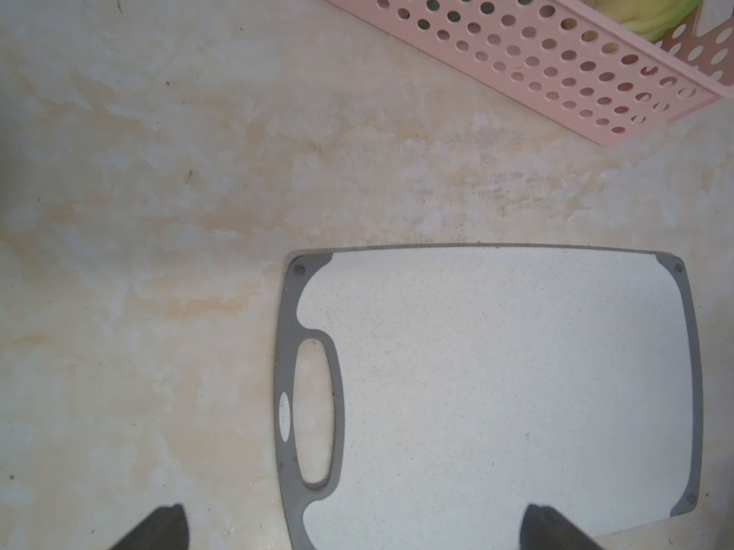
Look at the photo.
Q1. Hmm, which would you say is smaller in real life, the pale grey-white plastic cutting board @ x=515, y=362 or the oval cutout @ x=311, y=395?
A1. the oval cutout

Q2. In the picture, would the oval cutout be moved right or left to get to the pale grey-white plastic cutting board @ x=515, y=362?
A2. right

Q3. Which way across the photo must the oval cutout be dragged so that it reaches the pink basket @ x=504, y=27? Answer right or left.
A3. right

Q4. On screen, must the pink basket @ x=504, y=27 move down or up to reach the pale grey-white plastic cutting board @ x=515, y=362?
A4. down

Q5. For moving the oval cutout to the pink basket @ x=504, y=27, state the direction in the image: up or down.
A5. up

